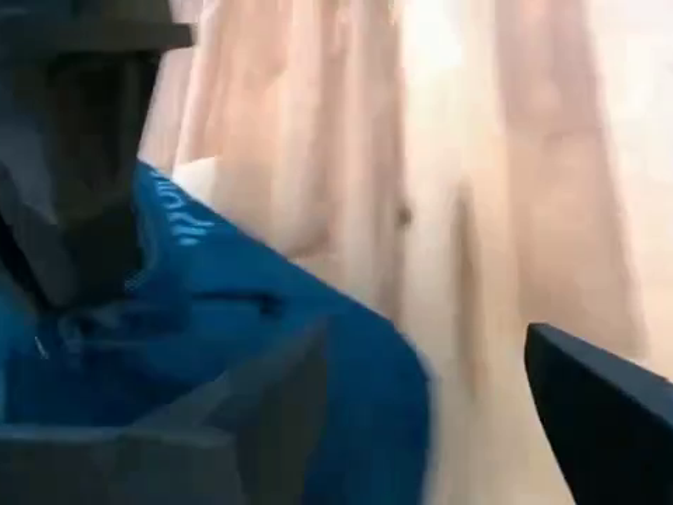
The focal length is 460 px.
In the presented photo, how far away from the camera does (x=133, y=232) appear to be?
0.121m

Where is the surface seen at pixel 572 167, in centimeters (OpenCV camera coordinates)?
(10.7, -3.8, 19.7)

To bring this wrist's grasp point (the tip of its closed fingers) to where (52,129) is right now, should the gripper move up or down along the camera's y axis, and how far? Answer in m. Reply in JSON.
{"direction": "up", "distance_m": 0.042}

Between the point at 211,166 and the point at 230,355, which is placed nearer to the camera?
the point at 230,355

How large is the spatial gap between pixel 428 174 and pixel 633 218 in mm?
95

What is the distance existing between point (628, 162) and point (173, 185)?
0.863ft

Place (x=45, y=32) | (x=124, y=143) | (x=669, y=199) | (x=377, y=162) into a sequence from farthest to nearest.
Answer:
(x=377, y=162), (x=669, y=199), (x=124, y=143), (x=45, y=32)

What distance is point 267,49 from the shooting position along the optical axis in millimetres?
318

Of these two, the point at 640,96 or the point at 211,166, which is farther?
the point at 211,166

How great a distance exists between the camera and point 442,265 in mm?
212

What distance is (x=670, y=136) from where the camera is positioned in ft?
0.594

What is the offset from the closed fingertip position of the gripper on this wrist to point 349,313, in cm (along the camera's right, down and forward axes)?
(-1.3, 0.9, 11.3)

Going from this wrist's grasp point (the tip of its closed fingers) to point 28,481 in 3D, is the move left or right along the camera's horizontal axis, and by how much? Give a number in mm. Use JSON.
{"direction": "left", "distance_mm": 44}

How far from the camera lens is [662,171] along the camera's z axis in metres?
0.179

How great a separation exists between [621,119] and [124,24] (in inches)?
7.79

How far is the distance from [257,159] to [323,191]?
0.057 m

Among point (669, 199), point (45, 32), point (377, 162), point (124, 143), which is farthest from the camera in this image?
point (377, 162)

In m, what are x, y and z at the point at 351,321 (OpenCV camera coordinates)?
(0.007, 0.033, 0.218)

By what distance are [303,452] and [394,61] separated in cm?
23.5

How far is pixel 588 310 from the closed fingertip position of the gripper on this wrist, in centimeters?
10.9

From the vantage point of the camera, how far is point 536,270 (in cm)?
19.2

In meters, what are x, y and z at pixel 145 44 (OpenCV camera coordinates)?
(-0.039, -0.042, 0.096)

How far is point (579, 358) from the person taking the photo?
76 millimetres

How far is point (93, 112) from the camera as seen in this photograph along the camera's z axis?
9.8 cm

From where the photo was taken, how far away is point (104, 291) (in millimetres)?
116

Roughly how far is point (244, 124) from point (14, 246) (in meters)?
0.216

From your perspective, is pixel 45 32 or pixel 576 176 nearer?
pixel 45 32
